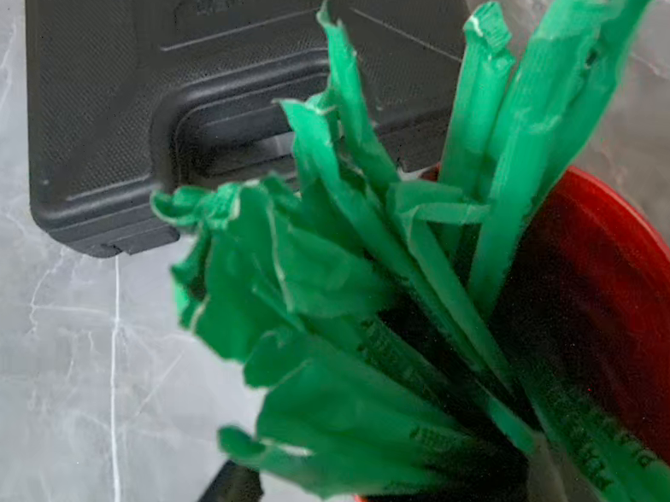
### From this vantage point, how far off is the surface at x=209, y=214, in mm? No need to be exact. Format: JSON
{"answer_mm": 102}

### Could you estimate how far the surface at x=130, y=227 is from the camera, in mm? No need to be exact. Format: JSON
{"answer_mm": 294}

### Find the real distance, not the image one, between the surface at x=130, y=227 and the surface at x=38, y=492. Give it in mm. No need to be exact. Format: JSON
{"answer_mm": 126}

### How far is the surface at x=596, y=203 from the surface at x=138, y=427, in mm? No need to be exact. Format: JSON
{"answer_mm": 246}

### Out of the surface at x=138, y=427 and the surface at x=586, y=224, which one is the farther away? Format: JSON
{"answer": "surface at x=138, y=427"}

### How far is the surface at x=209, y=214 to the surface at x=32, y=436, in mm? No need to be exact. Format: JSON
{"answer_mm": 265}

